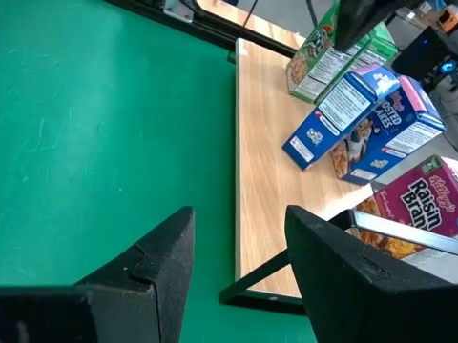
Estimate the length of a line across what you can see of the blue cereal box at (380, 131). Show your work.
Real span ≈ 12.5 cm
Opposite edges: (334, 164), (428, 98)
Apparent span = √((428 − 334)² + (164 − 98)²) = 115 px
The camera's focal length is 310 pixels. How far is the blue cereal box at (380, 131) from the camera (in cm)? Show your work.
Distance from the camera = focal length × real span / apparent span = 310 × 12.5 / 115 = 33.7 cm
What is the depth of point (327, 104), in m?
0.324
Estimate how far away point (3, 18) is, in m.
0.389
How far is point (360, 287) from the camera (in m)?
0.061
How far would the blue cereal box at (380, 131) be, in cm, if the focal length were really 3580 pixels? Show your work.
Distance from the camera = focal length × real span / apparent span = 3580 × 12.5 / 115 = 389.1 cm
